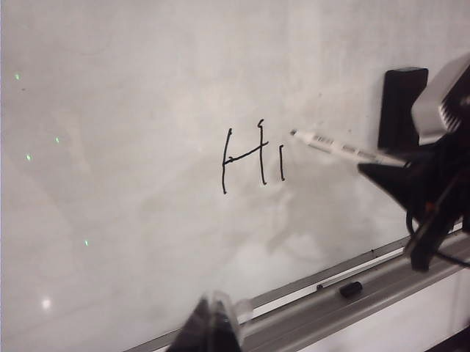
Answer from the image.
Q1. side-to-side offset of the marker from fingertips
A1. right 10.4 centimetres

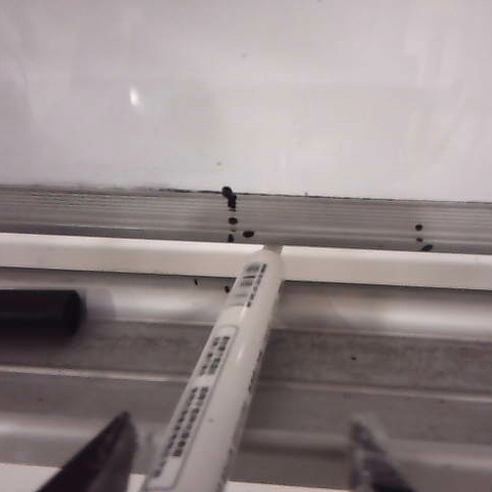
Q2. side-to-side offset of the whiteboard tray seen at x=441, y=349 from fingertips
A2. right 5.7 centimetres

